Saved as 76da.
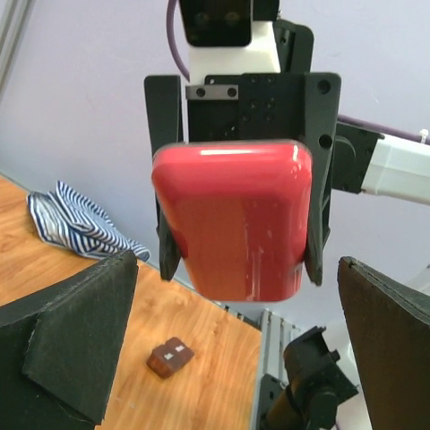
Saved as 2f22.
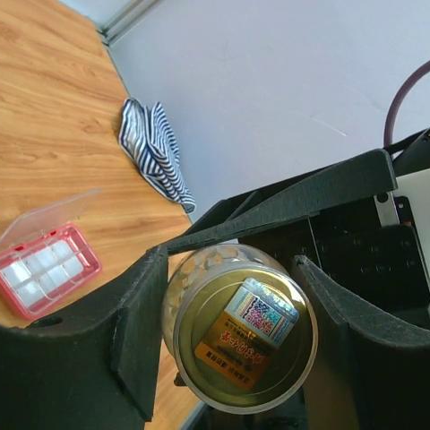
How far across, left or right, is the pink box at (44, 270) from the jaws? It comes to 193 mm to the left.
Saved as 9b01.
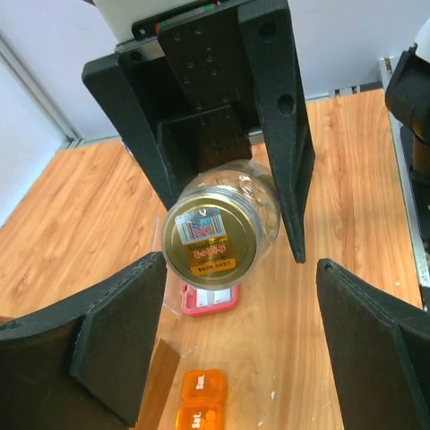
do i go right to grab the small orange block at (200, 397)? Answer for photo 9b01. Nope.
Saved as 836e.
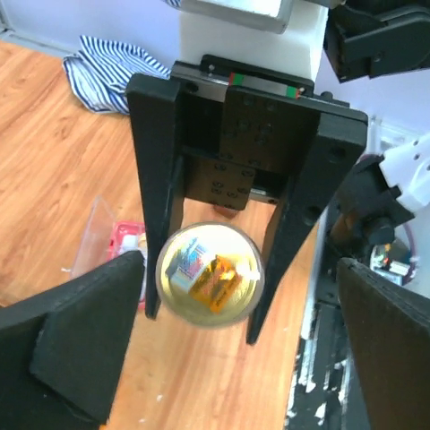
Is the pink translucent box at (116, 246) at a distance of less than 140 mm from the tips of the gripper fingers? Nope.
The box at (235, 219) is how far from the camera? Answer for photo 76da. Approximately 145 mm.
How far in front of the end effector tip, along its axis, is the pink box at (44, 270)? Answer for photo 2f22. That'd be 96 mm.
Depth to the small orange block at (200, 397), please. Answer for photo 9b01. About 317 mm from the camera.
